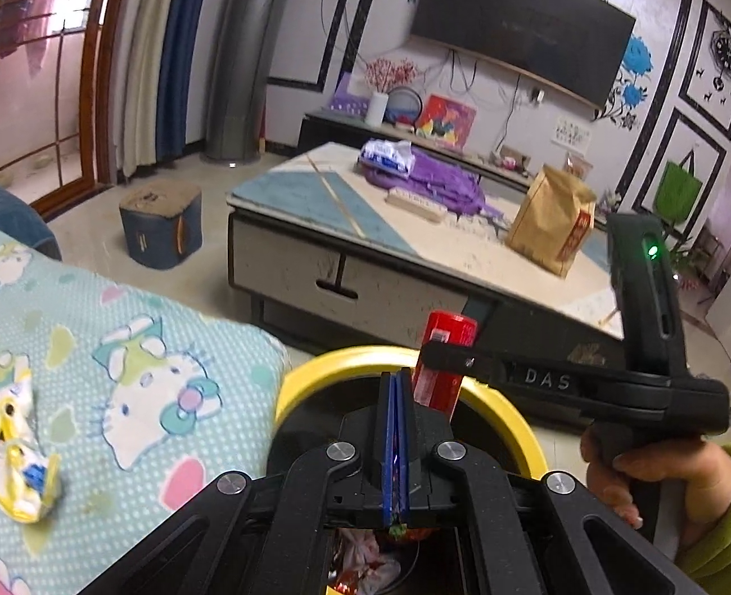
what's the gap in depth from the surface at x=644, y=423 to the surface at x=178, y=160
A: 283.2 centimeters
B: 122.4 centimeters
C: 186.2 centimeters
C: 186.2 centimeters
Work out which of the surface at x=229, y=416 and the surface at x=598, y=149 is closer to the camera.
A: the surface at x=598, y=149
B: the surface at x=229, y=416
B: the surface at x=229, y=416
Is the gap between the camera and the surface at x=274, y=492 smaller than 10 centimeters?
A: Yes
B: No
A: Yes
The surface at x=194, y=257 — depth?
A: 731.4 centimeters
B: 403.2 centimeters
C: 222.3 centimeters
D: 122.6 centimeters
D: 122.6 centimeters
